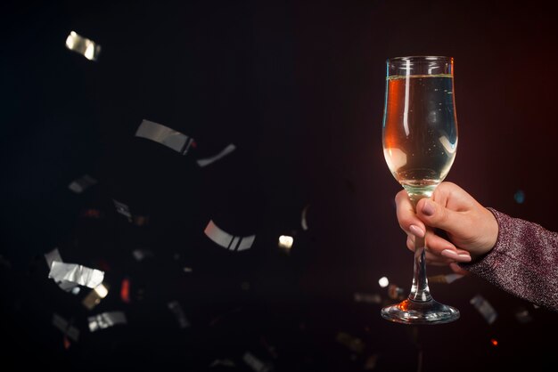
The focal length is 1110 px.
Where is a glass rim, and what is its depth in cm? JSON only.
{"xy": [421, 58], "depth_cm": 85.1}
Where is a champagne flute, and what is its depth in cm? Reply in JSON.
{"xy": [419, 157], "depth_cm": 85.8}
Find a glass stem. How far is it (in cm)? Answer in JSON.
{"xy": [419, 268], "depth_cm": 88.9}
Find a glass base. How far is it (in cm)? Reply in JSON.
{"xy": [420, 312], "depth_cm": 86.5}
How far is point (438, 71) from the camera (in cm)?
85.6
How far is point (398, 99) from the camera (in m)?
0.862
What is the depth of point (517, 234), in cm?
97.4
